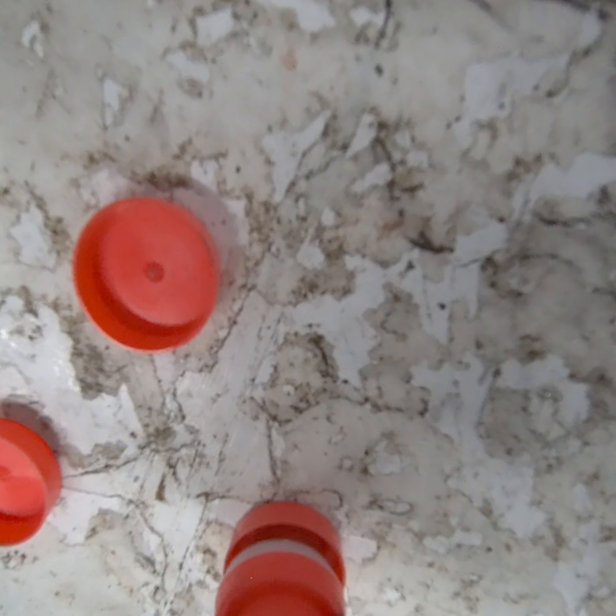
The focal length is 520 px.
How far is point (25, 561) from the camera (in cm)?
12.7
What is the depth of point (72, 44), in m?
0.090
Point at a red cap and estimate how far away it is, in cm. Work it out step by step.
Location: (146, 253)
Edge pixels: (74, 275), (219, 275)
Apparent span = 219 − 74 = 145 px
True span ≈ 2.7 cm
Distance = focal length × true span ÷ apparent span = 520 × 2.7 ÷ 145 = 9.7 cm
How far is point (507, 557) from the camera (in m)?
0.118
